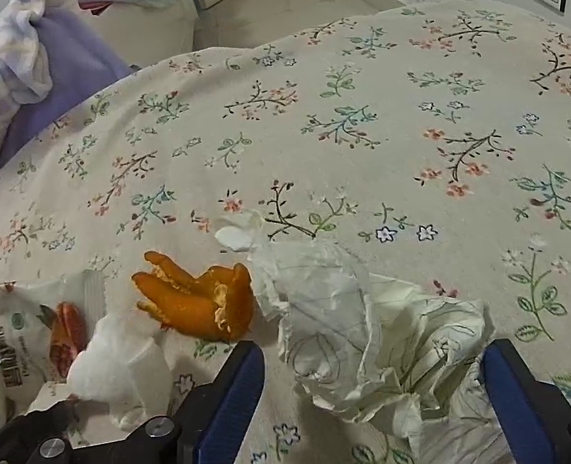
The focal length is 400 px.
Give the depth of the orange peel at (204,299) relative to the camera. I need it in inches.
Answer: 6.2 in
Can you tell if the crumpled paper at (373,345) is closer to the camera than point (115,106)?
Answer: yes
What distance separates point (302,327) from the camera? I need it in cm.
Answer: 10.8 cm
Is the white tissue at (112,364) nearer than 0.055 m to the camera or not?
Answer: no
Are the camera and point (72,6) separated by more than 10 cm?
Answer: yes
